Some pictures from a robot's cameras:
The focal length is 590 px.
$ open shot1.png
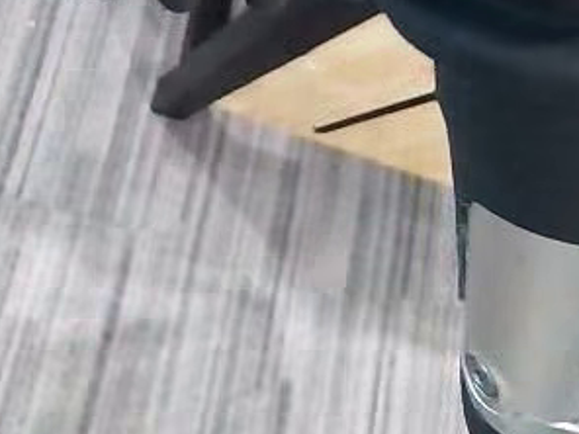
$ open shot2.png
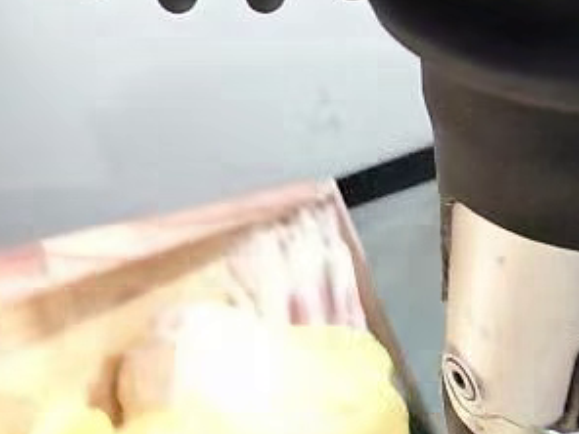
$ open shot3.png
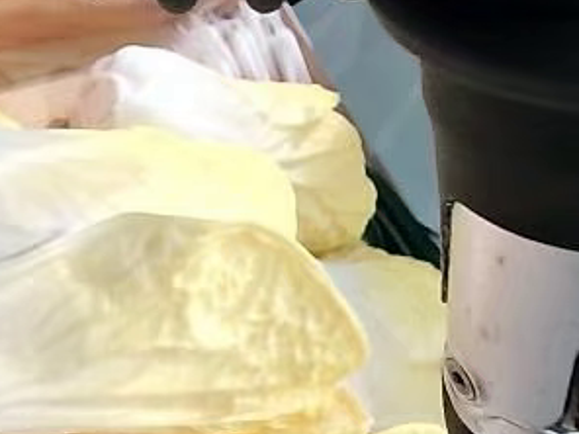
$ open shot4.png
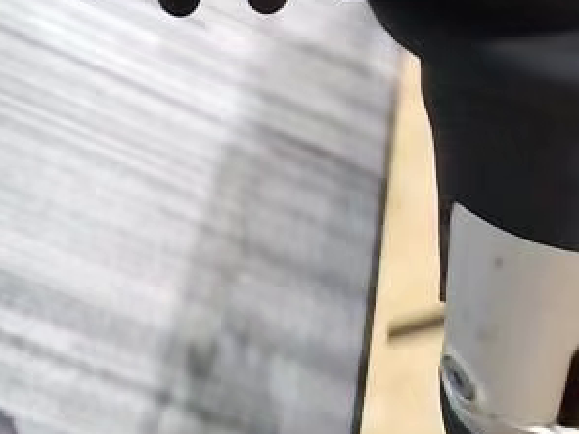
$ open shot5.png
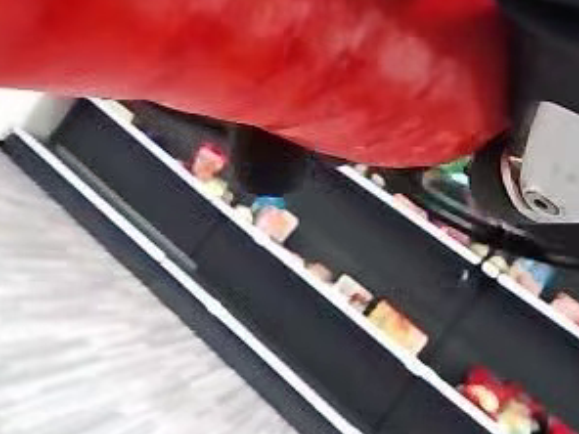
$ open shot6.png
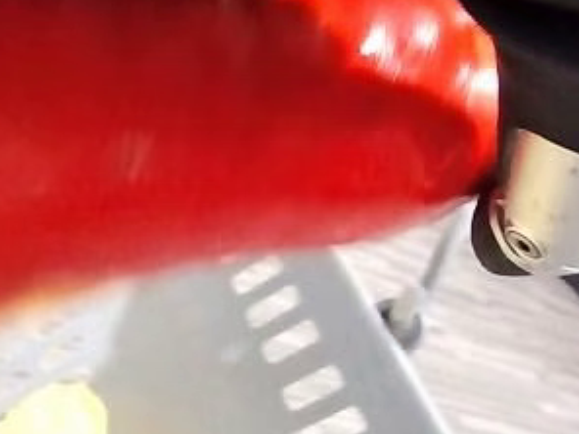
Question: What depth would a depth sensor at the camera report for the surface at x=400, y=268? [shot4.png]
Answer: ~64.3cm.

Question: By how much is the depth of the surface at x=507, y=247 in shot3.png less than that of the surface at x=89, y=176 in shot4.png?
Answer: 56.6cm.

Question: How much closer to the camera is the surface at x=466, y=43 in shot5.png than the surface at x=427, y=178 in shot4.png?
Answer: 48.5cm.

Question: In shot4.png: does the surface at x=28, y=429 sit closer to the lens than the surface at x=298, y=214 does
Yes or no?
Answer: Yes.

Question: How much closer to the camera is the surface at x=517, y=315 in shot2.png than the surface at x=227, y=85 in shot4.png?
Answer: 66.0cm.

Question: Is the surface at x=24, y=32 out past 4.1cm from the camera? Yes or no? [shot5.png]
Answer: Yes.

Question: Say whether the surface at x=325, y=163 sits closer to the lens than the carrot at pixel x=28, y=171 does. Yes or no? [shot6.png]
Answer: No.

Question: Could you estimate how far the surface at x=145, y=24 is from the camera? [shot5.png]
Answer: ~10.3cm.

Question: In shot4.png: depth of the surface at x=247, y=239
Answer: ~69.3cm.

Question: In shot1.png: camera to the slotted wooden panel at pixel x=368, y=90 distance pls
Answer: ~47.1cm.

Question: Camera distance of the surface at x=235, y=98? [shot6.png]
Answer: ~11.5cm.

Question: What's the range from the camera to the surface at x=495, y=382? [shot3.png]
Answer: ~8.3cm.

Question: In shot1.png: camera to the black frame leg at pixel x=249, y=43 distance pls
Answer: ~41.9cm.

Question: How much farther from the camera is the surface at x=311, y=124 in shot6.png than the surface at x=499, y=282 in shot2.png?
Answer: 2.6cm.

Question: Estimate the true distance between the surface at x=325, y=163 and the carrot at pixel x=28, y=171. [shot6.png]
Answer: ~5.8cm.

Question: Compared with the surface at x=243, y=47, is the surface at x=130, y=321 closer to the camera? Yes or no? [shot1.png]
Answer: No.

